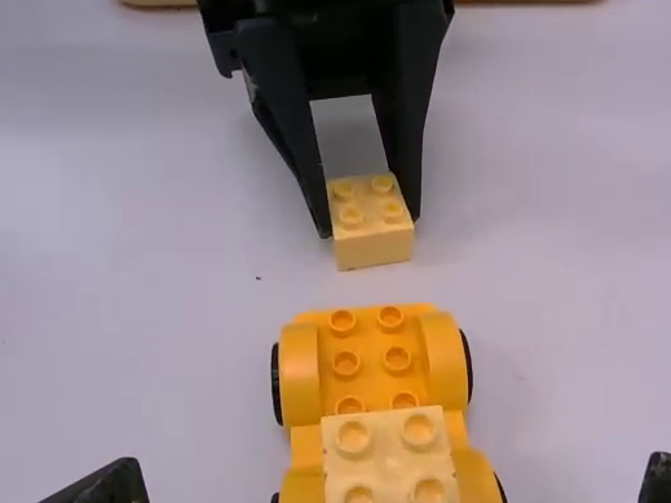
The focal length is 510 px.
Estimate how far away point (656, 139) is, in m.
0.276
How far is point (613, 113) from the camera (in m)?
0.290
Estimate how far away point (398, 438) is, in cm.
12.5
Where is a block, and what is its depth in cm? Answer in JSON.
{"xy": [371, 220], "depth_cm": 20.0}
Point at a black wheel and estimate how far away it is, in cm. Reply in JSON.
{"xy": [274, 499], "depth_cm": 13.1}
